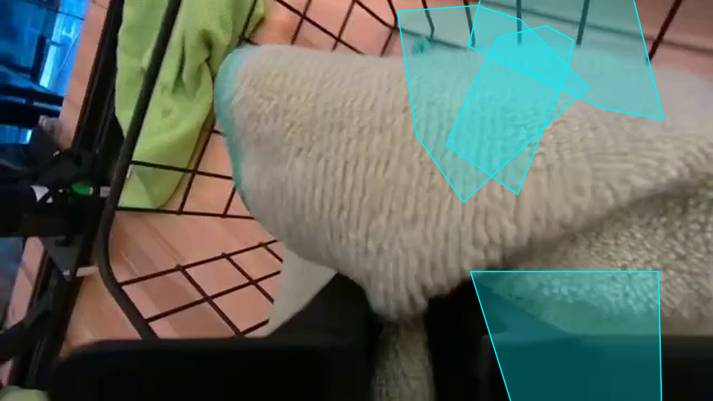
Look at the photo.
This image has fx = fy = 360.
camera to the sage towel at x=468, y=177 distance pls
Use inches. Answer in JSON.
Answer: {"value_in": 3.0}
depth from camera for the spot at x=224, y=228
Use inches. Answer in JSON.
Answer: {"value_in": 12.1}
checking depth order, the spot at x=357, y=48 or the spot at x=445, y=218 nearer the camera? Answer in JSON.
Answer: {"value": "spot at x=445, y=218"}
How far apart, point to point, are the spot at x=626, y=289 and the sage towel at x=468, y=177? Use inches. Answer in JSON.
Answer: {"value_in": 1.7}
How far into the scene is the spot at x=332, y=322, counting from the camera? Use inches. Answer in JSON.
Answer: {"value_in": 2.4}
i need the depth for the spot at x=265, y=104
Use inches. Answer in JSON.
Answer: {"value_in": 3.3}
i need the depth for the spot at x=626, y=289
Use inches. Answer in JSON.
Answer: {"value_in": 3.1}
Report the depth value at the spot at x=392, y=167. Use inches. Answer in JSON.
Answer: {"value_in": 3.0}
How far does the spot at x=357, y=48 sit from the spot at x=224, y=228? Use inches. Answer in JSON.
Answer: {"value_in": 7.2}
